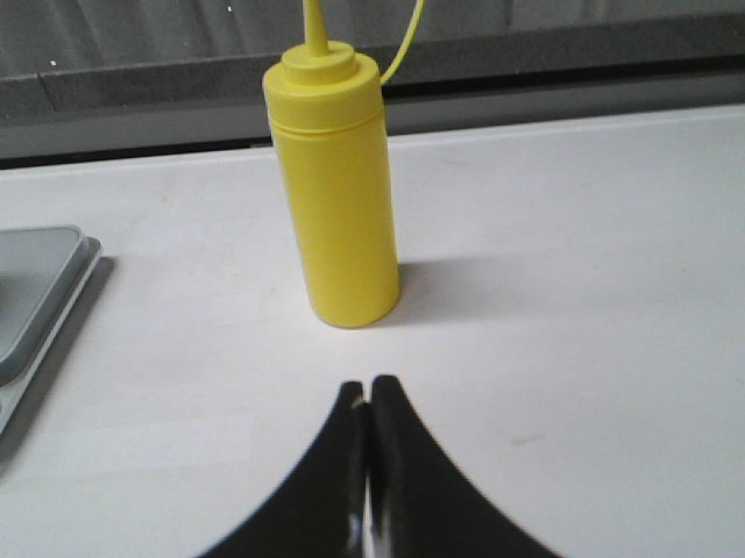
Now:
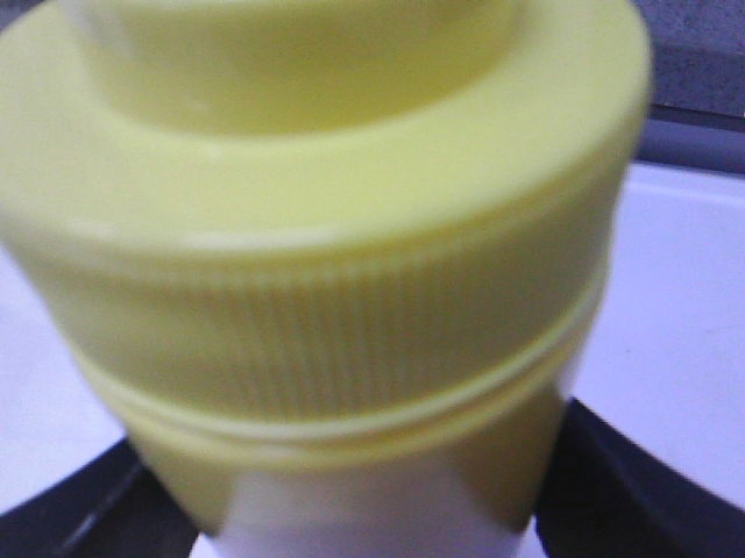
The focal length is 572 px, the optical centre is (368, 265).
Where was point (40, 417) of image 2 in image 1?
[162, 297]
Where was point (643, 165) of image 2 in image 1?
[536, 121]
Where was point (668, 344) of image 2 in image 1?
[568, 198]
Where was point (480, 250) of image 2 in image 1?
out of view
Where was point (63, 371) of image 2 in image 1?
[172, 276]
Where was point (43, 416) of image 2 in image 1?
[164, 297]
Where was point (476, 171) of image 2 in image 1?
out of view
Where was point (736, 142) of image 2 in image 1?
[590, 88]
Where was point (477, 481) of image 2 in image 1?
on the gripper
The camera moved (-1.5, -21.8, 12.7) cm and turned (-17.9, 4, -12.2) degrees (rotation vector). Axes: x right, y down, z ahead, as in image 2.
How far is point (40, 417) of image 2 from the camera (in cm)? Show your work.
Match in image 1: (162, 297)
Lens distortion: small
Without the rotation = (162, 297) rotated by (17.9, -4, 12.2) degrees = (123, 61)
Shift in y = 61 - 417 = -356 px
Pixels from centre = 61 - 265 = -204 px
Depth = (focal length * move down - pixels from centre * move ahead) / shift = (572 * (-21.8) - (-204) * 12.7) / (-356) = (-12469.6 - (-2590.8)) / (-356) = -9878.8 / (-356) = 27.7 cm
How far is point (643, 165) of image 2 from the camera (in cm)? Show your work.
Match in image 1: (536, 121)
Lens distortion: small
Without the rotation = (536, 121) rotated by (17.9, -4, 12.2) degrees = (562, -44)
Shift in y = -44 - 165 = -209 px
Pixels from centre = -44 - 265 = -309 px
Depth = (focal length * move down - pixels from centre * move ahead) / shift = (572 * (-21.8) - (-309) * 12.7) / (-209) = (-12469.6 - (-3924.3)) / (-209) = -8545.3 / (-209) = 40.9 cm
